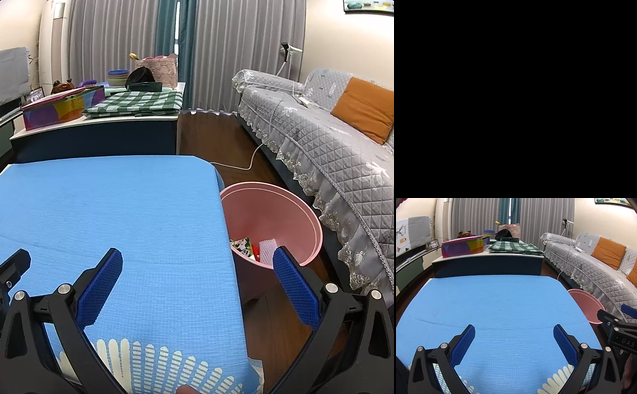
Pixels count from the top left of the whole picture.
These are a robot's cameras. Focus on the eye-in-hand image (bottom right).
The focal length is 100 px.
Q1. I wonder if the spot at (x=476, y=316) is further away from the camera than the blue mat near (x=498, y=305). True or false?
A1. false

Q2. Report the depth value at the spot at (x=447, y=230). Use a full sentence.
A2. From the viewpoint of this photo, the spot at (x=447, y=230) is 125.7 centimeters away.

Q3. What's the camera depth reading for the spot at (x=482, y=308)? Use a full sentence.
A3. The distance from the camera to the spot at (x=482, y=308) comes out to 27.7 centimeters.

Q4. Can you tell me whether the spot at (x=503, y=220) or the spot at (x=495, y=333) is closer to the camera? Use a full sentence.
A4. Of the spot at (x=503, y=220) and the spot at (x=495, y=333), the camera is closer to the spot at (x=495, y=333).

